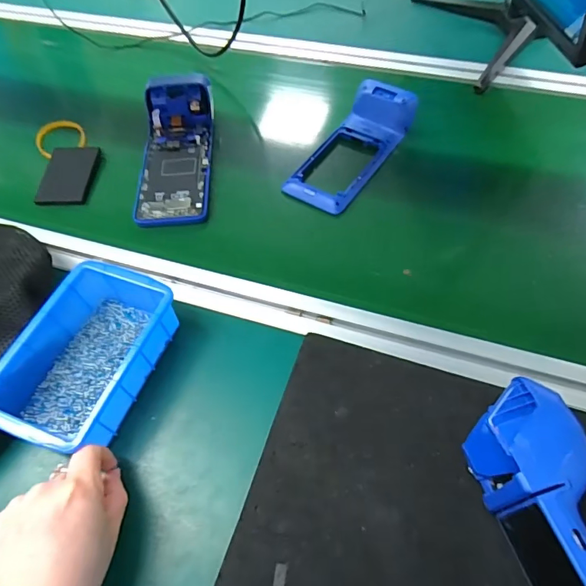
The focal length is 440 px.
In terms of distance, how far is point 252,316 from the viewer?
1.366ft

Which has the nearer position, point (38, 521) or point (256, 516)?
point (38, 521)

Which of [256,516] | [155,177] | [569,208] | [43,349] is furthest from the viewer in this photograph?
[569,208]

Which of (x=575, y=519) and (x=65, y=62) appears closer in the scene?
(x=575, y=519)

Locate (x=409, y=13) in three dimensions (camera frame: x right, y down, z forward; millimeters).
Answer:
(183, -439, 694)

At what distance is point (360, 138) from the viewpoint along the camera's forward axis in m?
0.542

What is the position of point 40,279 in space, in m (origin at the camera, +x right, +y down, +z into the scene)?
(-0.229, -0.012, 0.401)

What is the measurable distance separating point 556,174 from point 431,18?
12.16 inches

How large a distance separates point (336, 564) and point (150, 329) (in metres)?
0.219

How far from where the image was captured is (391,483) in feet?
1.049

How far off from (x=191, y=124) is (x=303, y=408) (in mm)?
392

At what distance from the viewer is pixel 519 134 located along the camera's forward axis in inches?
26.54

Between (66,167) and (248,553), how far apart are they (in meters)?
0.466

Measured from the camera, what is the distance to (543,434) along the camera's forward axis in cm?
25.2

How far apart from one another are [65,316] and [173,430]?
13.9 cm

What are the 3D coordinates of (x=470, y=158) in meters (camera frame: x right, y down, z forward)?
(0.300, -0.227, 0.749)

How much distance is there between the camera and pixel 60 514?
0.265m

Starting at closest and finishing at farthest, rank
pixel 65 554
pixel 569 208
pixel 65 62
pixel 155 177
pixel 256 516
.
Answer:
pixel 65 554, pixel 256 516, pixel 155 177, pixel 569 208, pixel 65 62

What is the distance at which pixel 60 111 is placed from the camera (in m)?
2.240

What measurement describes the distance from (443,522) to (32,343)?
1.131 feet

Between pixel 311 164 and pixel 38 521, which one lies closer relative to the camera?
pixel 38 521

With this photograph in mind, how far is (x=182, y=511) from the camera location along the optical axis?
328mm

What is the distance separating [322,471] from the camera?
0.327 metres
